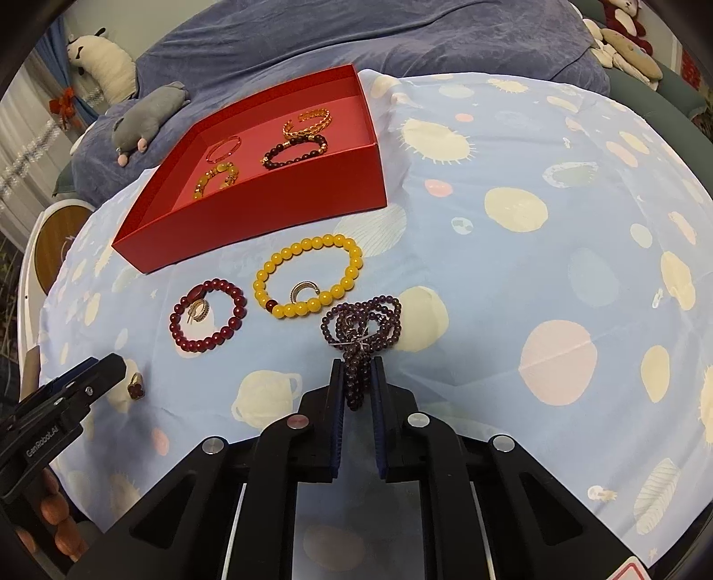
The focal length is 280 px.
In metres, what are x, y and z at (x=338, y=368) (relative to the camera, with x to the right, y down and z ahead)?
(-0.008, 0.029, 0.115)

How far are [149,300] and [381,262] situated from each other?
0.20m

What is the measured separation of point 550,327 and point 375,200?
0.424 ft

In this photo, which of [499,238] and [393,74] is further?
[393,74]

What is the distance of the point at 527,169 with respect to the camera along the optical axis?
0.17 meters

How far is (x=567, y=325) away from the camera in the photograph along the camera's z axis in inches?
4.54

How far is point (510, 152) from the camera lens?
0.611 feet

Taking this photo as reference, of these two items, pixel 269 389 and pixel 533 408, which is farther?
pixel 269 389

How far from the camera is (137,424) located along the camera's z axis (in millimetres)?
141

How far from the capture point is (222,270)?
0.606 feet

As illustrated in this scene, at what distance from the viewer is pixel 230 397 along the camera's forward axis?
5.46 inches

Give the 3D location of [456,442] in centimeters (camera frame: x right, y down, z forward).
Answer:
(2.8, 4.0, 6.7)

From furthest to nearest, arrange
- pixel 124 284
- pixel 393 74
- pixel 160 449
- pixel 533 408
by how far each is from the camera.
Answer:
pixel 393 74 > pixel 124 284 > pixel 160 449 > pixel 533 408

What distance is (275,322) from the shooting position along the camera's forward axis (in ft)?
0.51

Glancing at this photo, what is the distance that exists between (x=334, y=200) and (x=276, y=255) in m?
0.05

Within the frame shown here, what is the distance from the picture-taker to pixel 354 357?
0.431ft

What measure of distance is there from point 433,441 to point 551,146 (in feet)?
0.89
